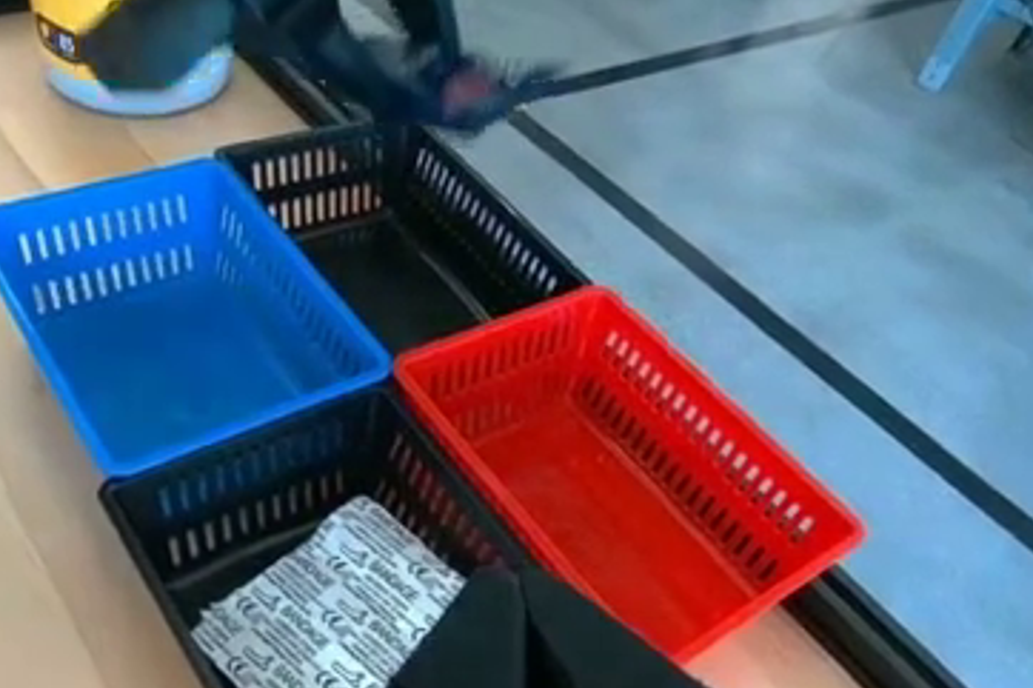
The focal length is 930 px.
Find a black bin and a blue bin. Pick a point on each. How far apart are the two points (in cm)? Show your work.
Black bin: pixel (206, 515), depth ≈ 33.5 cm
Blue bin: pixel (195, 338), depth ≈ 41.8 cm
Gap in the image plane ≈ 7.8 cm
Depth gap = 41.8 - 33.5 = 8.3 cm
Total distance = sqrt(gap in the image plane^2 + depth gap^2) = sqrt(7.8^2 + 8.3^2) = 11.4 cm
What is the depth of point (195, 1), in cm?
27.7
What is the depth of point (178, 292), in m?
0.435
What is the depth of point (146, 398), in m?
0.392
